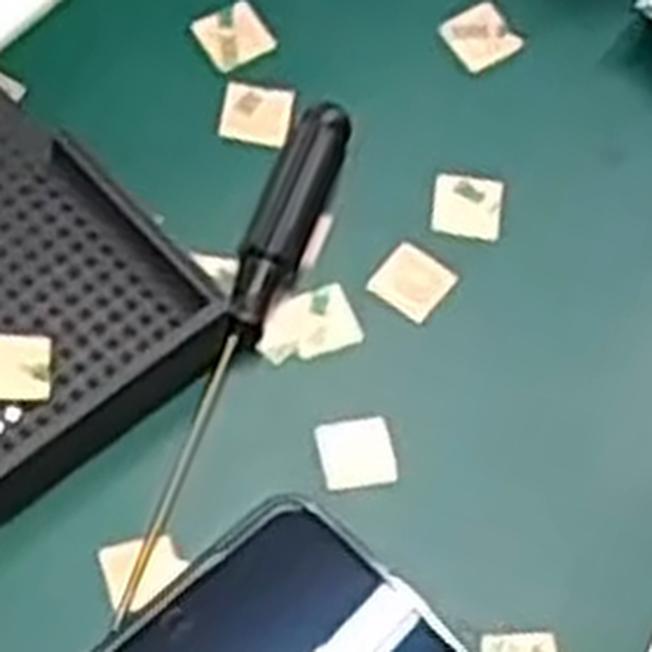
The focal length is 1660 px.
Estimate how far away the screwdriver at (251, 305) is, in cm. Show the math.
Edge pixels: (344, 109), (115, 623)
True size across the view ≈ 12.1 cm
Apparent size = √((344 - 115)² + (623 - 109)²) = 563 px
Depth = focal length · true size / apparent size = 1660 · 12.1 / 563 = 35.7 cm
